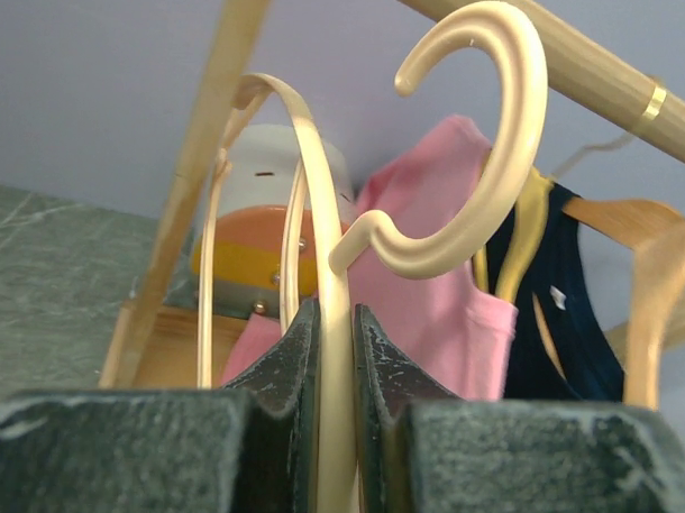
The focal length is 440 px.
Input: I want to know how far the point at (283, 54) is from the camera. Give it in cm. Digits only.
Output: 54.3
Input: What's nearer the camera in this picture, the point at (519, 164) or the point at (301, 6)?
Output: point at (519, 164)
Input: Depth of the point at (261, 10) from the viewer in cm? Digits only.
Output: 17.5
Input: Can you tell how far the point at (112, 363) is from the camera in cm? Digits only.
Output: 51.4
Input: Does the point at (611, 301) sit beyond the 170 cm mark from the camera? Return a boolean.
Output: False
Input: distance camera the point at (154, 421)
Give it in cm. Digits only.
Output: 3.7
